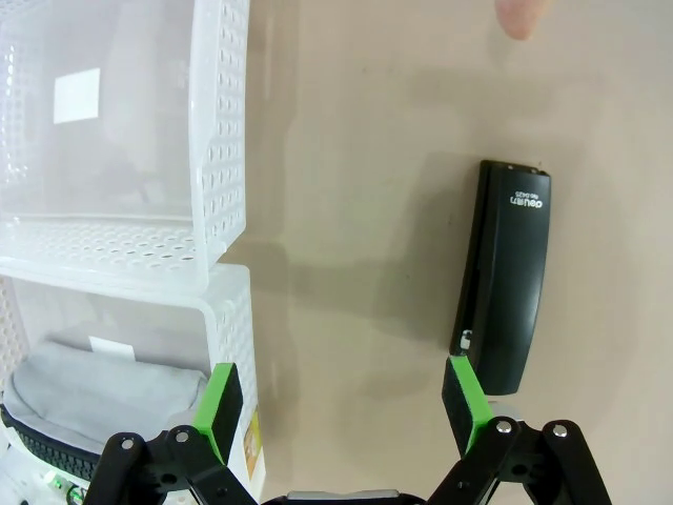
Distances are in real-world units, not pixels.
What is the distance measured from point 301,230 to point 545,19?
0.19m

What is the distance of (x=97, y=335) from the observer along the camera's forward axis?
0.883ft

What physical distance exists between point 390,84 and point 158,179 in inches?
5.92

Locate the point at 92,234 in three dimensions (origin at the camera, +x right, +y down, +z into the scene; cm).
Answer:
(-15.9, -1.6, 21.2)

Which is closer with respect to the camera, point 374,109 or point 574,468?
point 574,468

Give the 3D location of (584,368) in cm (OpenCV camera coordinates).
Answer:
(17.1, 7.6, 21.8)

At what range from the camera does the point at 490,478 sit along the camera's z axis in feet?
0.27

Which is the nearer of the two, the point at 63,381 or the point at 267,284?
the point at 267,284

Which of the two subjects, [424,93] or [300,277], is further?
[300,277]

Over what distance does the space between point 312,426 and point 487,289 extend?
0.555ft

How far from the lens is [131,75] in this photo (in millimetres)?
199

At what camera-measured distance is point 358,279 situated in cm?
22.2

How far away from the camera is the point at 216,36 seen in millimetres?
121

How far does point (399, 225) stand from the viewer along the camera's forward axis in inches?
8.22

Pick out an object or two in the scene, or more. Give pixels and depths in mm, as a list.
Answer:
- stapler (510, 276): 165 mm

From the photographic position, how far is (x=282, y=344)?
0.800ft

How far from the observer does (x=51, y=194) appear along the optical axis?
23.5cm

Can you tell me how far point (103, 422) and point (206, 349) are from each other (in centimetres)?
11.2
